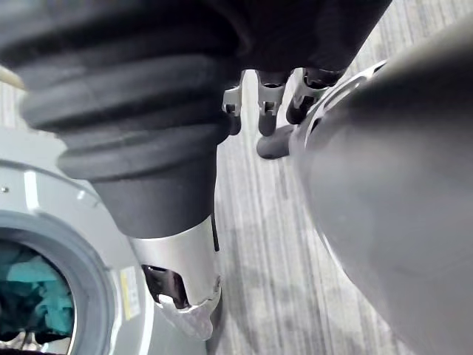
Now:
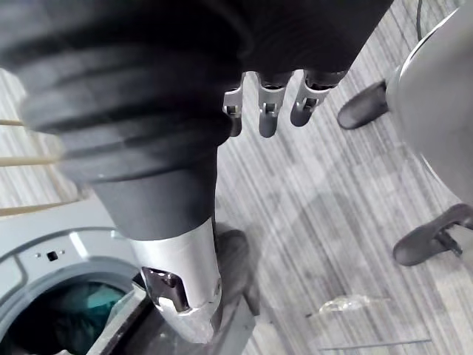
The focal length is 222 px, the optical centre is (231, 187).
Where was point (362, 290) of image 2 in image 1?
out of view
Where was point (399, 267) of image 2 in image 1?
[399, 345]
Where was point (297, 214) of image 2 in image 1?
[300, 247]
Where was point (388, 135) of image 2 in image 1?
hidden
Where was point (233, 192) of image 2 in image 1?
[234, 199]
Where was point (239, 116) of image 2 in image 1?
on the gripper
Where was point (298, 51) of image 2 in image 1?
on the gripper
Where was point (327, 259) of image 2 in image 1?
[318, 312]
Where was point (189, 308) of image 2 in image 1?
on the gripper
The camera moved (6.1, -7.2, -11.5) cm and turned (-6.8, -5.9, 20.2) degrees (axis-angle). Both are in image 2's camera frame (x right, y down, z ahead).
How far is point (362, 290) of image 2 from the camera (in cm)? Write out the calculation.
In image 1: out of view, so can't triangulate
Estimated depth ≈ 61.8 cm
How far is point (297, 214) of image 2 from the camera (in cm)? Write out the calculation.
In image 1: (300, 247)
Lens distortion: small
Without the rotation = (300, 247) rotated by (6.8, 5.9, -20.2) degrees = (337, 190)
Parallax in x = 337 - 297 = 40 px
Pixels from centre = 337 - 231 = 106 px
Depth = (focal length * move right - pixels from centre * move ahead) / parallax = (222 * 6.1 - 106 * (-11.5)) / 40 = (1354.2 - (-1219)) / 40 = 2573.2 / 40 = 64.3 cm
